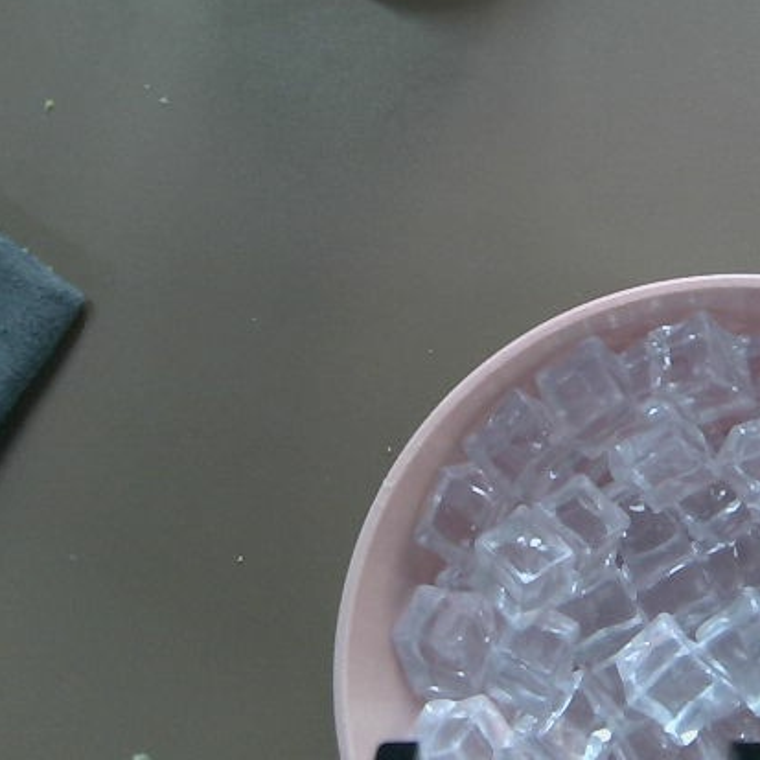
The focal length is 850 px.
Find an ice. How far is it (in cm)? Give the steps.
Position in the image: (446, 630)
Endpoints: (433, 697), (450, 592)
Apparent span = √((450 - 433)² + (697 - 592)²) = 106 px
Actual span ≈ 3.1 cm
Distance = focal length · actual span / apparent span = 850 · 3.1 / 106 = 24.9 cm
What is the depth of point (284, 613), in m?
0.319
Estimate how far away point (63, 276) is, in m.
0.342
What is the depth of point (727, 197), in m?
0.308
